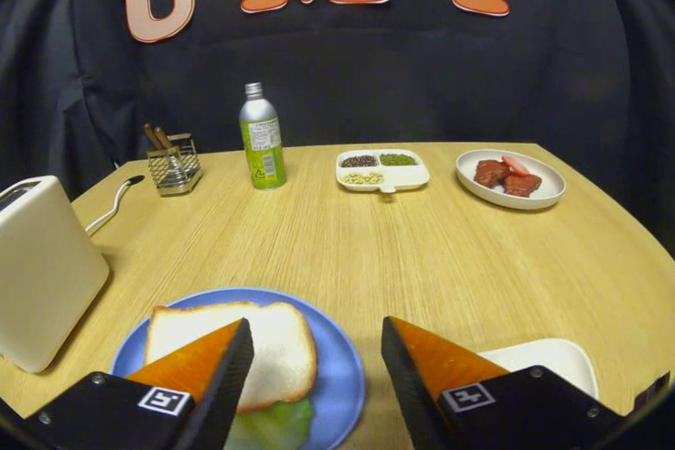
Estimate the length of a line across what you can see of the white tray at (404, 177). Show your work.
Physical size ≈ 16.6 cm
Edges: (336, 171), (427, 171)
Apparent size = 427 - 336 = 91 px
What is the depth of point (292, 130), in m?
0.794
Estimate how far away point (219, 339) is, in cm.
12.1
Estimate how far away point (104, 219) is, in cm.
44.9
